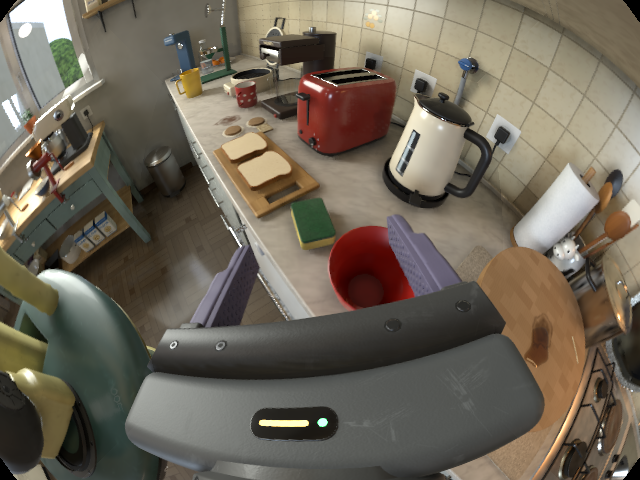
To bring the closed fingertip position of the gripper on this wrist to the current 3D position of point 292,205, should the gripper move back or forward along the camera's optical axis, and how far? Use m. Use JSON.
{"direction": "forward", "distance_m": 0.294}

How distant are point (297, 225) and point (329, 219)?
0.198 ft

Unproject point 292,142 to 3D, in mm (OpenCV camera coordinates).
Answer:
(-78, -276, 619)

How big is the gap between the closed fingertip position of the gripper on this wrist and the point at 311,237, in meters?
0.26

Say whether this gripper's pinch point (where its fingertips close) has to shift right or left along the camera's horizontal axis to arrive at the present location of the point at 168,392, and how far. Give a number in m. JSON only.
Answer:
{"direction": "left", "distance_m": 0.042}

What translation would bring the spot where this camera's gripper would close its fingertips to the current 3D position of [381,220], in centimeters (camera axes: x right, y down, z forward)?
(12.9, -4.3, 32.3)

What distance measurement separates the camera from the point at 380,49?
1.952ft

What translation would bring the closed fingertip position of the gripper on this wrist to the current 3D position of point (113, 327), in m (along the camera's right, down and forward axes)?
(-0.246, 0.102, 0.034)

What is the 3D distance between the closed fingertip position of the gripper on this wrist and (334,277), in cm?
19.3

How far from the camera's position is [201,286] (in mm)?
1268

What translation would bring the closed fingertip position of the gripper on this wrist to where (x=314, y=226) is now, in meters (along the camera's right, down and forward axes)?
(-0.010, -0.027, 0.269)

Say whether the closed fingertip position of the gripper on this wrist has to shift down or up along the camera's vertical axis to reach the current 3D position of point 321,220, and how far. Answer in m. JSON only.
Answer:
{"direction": "up", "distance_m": 0.038}

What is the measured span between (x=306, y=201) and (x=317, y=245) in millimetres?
93

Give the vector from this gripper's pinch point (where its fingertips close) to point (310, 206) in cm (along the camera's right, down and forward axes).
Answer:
(-1.8, -6.7, 29.4)

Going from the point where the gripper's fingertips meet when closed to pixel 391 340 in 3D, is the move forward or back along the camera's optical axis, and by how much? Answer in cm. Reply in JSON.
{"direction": "back", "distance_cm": 10.1}

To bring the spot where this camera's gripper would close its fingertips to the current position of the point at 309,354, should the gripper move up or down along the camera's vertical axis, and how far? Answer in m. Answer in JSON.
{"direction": "down", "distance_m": 0.027}

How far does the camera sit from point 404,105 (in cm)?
67.4

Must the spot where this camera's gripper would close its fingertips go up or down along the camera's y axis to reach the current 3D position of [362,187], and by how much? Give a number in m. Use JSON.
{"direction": "up", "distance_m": 0.125}

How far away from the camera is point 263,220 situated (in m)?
0.47
